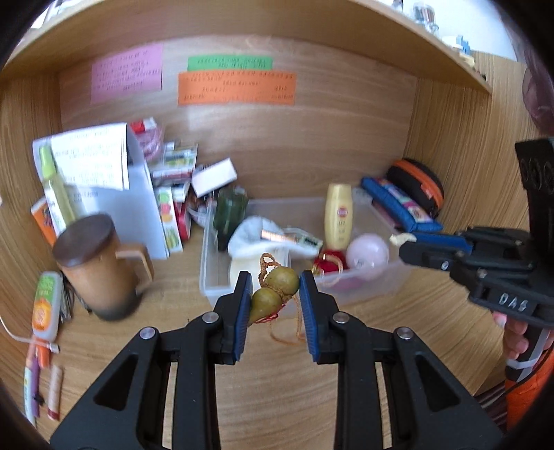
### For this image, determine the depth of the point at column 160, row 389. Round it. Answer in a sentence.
The distance from the camera to the point at column 160, row 389 is 0.05 meters.

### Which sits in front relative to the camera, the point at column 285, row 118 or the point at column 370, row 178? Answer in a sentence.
When the point at column 285, row 118 and the point at column 370, row 178 are compared by distance to the camera, the closer is the point at column 285, row 118.

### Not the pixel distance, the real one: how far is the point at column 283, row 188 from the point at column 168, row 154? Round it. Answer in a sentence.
The estimated distance from the point at column 168, row 154 to the point at column 283, row 188 is 0.25 meters.

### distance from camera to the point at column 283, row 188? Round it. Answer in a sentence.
The point at column 283, row 188 appears at a camera distance of 0.45 meters.

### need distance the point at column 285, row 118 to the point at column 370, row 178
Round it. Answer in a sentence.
From the point at column 285, row 118 to the point at column 370, row 178 it is 0.25 meters.

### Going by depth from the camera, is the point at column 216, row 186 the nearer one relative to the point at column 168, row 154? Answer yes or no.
no

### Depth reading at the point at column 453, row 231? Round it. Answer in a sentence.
The point at column 453, row 231 has a depth from the camera of 0.35 meters.

